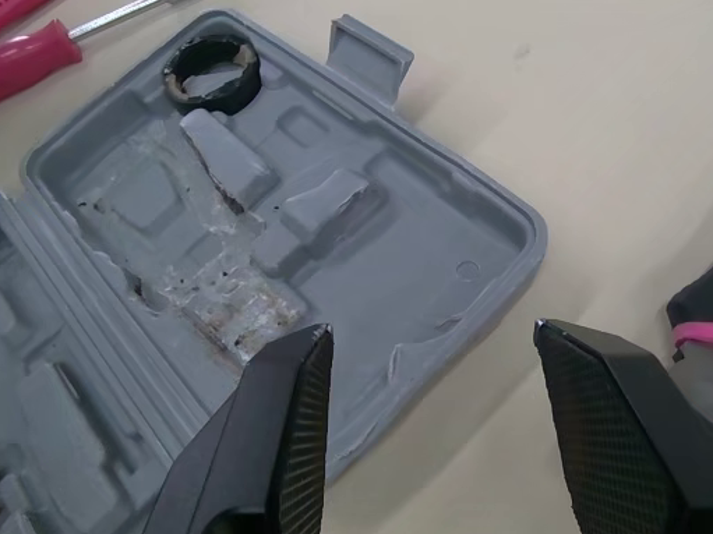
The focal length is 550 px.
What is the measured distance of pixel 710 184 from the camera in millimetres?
194

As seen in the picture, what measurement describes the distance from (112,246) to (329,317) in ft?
0.35

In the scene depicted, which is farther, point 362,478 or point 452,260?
point 452,260

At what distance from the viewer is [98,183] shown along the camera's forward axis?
26.0cm

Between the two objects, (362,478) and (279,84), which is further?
(279,84)

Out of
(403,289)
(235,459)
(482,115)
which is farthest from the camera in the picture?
(482,115)

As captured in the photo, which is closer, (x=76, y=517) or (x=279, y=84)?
(x=76, y=517)

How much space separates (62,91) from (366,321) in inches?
9.32

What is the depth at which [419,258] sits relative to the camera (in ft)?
0.64

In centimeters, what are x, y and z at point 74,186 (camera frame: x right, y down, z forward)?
(-13.1, -3.8, 26.2)

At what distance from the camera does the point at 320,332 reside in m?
0.10

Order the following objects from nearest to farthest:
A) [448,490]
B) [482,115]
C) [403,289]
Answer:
[448,490] < [403,289] < [482,115]

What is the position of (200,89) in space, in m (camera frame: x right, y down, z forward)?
(-0.073, -0.083, 0.263)

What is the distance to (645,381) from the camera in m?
0.07

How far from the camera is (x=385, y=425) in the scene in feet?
0.52

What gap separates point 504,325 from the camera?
18.3cm

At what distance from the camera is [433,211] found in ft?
0.66

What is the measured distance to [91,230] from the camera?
24.4 cm

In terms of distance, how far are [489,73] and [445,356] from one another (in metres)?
0.14

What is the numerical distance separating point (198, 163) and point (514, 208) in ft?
0.46

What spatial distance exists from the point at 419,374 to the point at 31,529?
0.13m

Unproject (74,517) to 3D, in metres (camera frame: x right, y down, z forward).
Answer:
(-0.088, 0.079, 0.171)
